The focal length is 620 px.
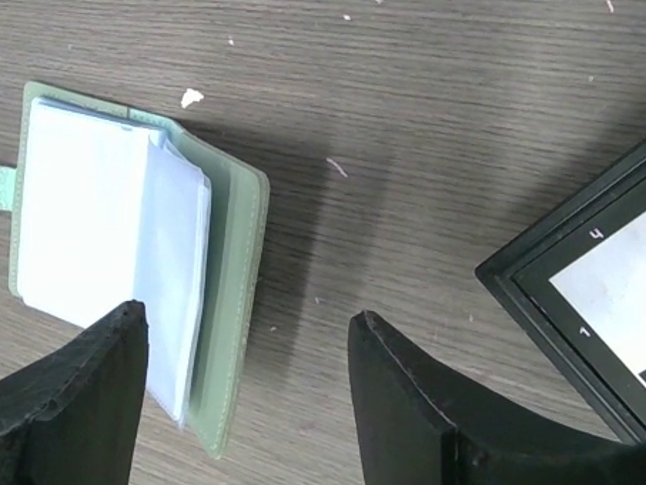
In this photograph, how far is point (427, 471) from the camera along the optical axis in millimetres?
80

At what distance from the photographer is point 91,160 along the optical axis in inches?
9.81

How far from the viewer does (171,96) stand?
0.24 metres

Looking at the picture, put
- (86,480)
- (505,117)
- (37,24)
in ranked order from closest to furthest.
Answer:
(86,480) → (505,117) → (37,24)

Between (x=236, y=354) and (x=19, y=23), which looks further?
(x=19, y=23)

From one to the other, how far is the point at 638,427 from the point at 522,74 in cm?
11.0

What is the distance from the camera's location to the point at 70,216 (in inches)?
10.24

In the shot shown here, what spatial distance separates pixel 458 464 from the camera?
0.227ft

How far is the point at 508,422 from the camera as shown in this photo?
0.264ft

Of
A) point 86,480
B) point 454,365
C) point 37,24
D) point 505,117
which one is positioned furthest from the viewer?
point 37,24

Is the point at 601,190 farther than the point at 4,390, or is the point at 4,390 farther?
the point at 601,190

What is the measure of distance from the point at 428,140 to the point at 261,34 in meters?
0.07

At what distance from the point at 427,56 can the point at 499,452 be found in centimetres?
16.5

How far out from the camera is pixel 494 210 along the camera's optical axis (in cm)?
20.9

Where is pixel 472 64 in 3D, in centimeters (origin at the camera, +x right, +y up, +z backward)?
(4.7, 5.6, -20.2)

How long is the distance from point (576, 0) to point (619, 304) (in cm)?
8.9

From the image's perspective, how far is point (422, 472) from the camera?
8.2 centimetres

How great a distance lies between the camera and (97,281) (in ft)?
0.86

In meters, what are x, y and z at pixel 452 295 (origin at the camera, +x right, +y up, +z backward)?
(0.044, -0.019, -0.220)

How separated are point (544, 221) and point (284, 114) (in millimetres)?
98

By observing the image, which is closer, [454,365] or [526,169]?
[526,169]

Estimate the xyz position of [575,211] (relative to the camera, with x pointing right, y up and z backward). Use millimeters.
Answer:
(69, 8, -179)

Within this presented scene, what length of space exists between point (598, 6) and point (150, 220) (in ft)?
0.55
